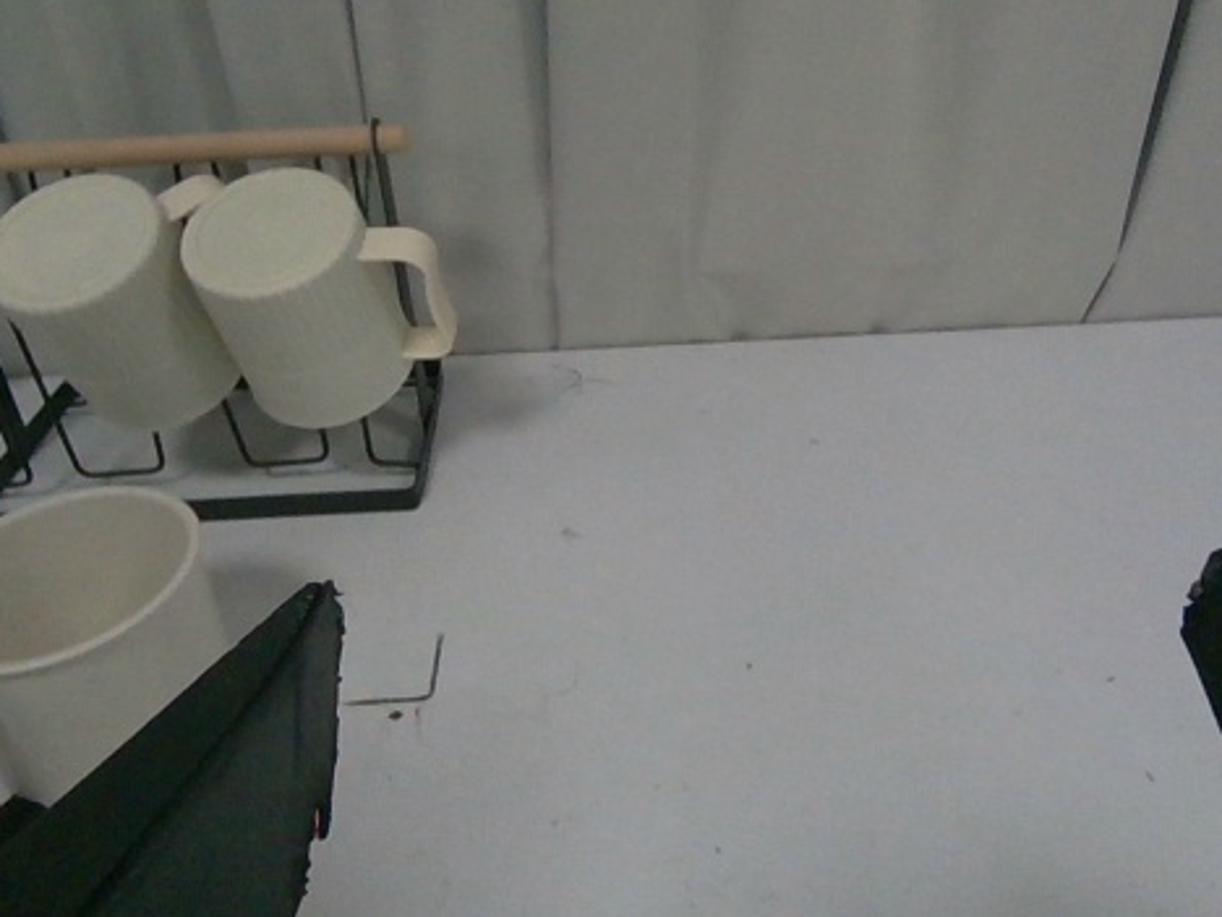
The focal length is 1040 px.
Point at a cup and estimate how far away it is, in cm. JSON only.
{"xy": [285, 265], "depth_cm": 42.2}
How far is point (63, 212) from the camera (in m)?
0.44
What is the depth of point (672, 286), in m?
0.62
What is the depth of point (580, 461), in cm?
55.4
